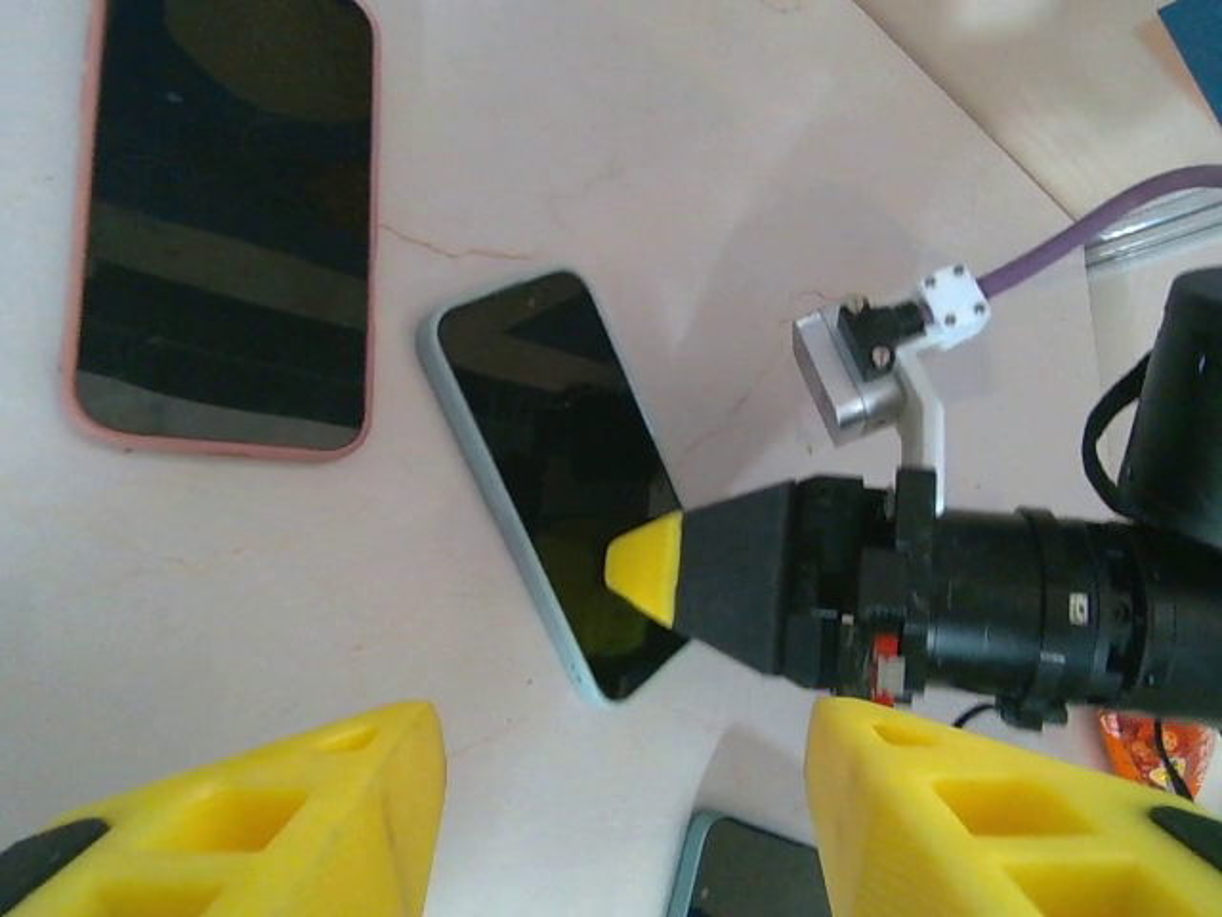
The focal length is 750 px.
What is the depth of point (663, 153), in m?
0.338
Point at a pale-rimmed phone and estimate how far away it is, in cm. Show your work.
Location: (545, 457)
Edges: (490, 293), (660, 667)
Apparent size = sqrt((660 - 490)^2 + (667 - 293)^2) = 411 px
Real size: about 14.7 cm
Depth = focal length * real size / apparent size = 750 * 14.7 / 411 = 26.8 cm
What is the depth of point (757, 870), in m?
0.287
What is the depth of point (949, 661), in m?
0.212
